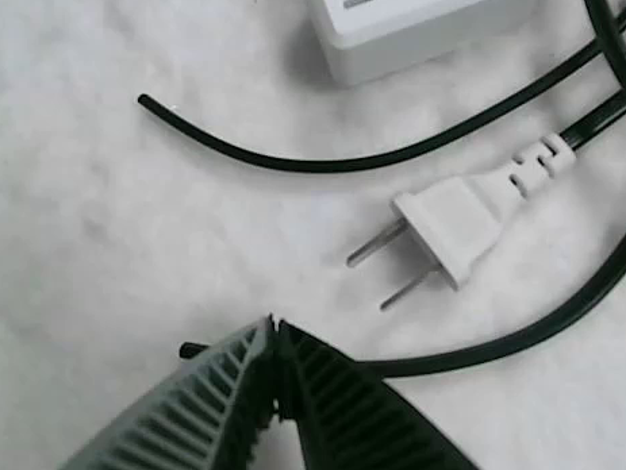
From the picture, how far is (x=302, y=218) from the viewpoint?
0.131 meters

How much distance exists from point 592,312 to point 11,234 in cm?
12.8

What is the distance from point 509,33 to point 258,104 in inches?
2.15

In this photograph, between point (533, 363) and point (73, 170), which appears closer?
point (533, 363)

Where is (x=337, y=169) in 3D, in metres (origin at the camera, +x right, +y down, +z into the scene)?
(0.005, -0.014, 0.129)

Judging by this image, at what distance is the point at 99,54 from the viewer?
0.143 meters

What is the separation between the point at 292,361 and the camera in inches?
4.37

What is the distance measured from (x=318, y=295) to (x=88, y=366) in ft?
0.178

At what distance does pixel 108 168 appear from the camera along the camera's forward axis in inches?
5.54

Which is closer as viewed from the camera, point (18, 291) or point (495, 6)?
point (495, 6)

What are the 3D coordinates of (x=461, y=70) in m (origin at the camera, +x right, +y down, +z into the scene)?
(0.031, -0.034, 0.128)

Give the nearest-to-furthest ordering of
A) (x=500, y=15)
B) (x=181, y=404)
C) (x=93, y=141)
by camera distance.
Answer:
(x=181, y=404) → (x=500, y=15) → (x=93, y=141)

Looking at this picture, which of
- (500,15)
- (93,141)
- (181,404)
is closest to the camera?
(181,404)

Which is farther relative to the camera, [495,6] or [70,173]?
[70,173]

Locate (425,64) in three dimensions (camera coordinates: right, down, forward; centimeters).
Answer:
(2.4, -3.6, 13.0)

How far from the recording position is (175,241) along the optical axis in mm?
136

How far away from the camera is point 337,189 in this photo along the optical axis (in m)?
0.130

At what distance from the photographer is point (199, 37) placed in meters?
0.139

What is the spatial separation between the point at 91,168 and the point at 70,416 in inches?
2.20

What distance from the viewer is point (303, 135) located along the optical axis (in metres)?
0.133

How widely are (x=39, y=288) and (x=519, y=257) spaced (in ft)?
0.346

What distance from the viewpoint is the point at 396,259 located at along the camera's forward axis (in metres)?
0.127

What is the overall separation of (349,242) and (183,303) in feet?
0.127
